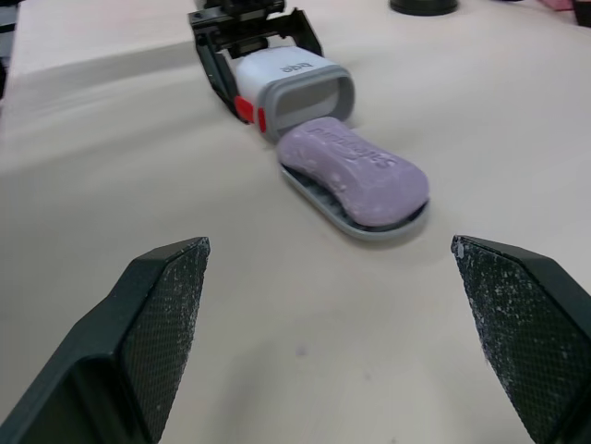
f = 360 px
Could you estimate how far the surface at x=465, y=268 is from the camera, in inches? 3.8 inches
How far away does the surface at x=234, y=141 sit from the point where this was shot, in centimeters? 25.9 centimeters
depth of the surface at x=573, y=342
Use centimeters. 6.0 centimeters
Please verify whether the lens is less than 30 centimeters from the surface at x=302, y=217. yes
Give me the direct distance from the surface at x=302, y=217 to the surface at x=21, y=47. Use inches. 17.7 inches
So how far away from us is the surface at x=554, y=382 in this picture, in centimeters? 6.4 centimeters
